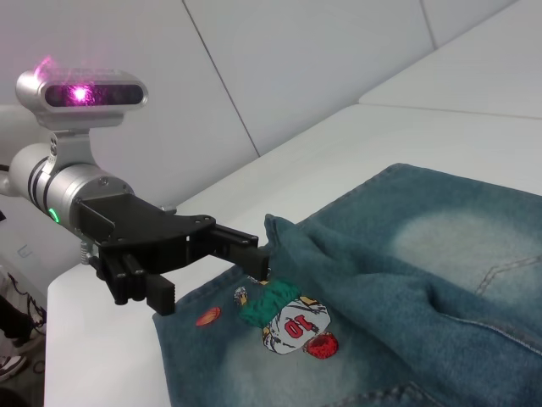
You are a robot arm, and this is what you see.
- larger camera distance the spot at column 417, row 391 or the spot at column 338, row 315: The spot at column 338, row 315
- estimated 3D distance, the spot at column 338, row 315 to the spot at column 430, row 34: 27 in
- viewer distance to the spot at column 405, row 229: 19 in
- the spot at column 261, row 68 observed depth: 34 in
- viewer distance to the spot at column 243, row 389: 16 in
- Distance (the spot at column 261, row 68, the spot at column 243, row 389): 23 in
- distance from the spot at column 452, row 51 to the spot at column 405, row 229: 21 in
